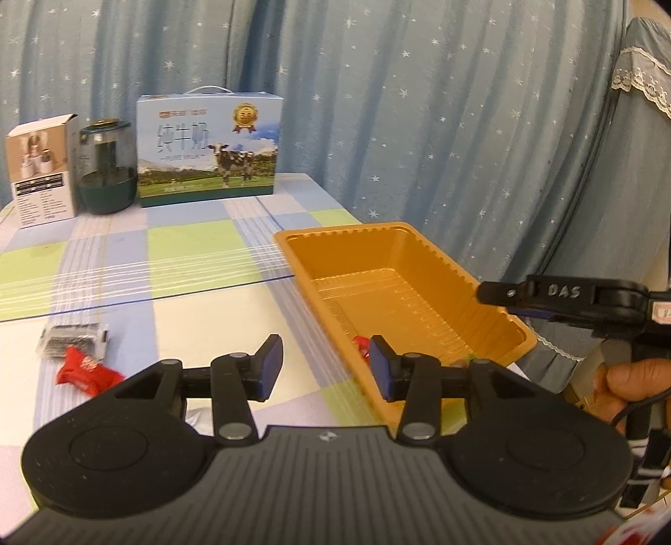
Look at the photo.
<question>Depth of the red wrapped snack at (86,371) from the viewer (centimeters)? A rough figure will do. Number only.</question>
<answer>21</answer>
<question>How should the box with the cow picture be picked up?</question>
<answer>Lift it by the handle on top, keeping it upright and supporting it from below if it is heavy.</answer>
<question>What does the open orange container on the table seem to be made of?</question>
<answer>It seems to be made of plastic.</answer>
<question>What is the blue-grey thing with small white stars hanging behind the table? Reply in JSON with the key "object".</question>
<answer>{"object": "curtain"}</answer>
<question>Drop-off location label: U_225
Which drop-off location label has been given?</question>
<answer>The drop-off location label is U_225.</answer>
